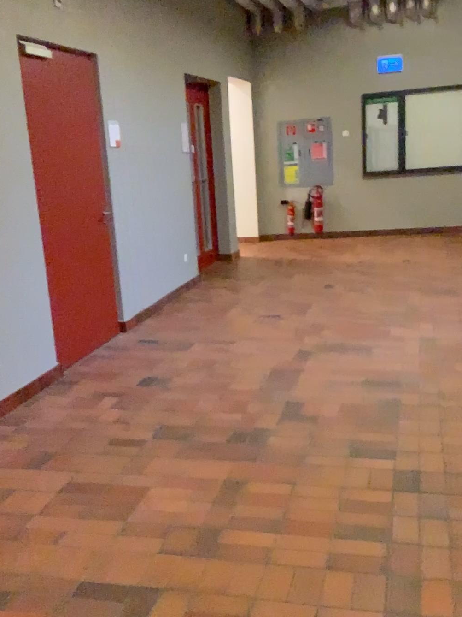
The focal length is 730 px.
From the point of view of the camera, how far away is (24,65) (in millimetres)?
4585

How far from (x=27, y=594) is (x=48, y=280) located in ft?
9.23

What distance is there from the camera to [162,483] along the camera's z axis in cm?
320

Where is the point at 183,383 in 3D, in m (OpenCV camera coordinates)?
(-0.30, 0.46, 4.51)

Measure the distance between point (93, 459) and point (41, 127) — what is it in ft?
7.93

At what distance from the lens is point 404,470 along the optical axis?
10.5ft

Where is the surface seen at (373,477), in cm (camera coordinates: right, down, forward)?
(60, 72, 314)

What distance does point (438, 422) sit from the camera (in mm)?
3693

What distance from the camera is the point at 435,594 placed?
231 cm

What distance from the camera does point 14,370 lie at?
444cm

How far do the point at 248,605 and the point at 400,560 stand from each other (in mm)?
562

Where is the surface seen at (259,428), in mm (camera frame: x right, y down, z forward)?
(143, 614, 3752)

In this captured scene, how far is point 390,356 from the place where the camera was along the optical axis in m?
4.80

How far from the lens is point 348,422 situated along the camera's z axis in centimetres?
377

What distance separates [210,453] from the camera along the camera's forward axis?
349cm
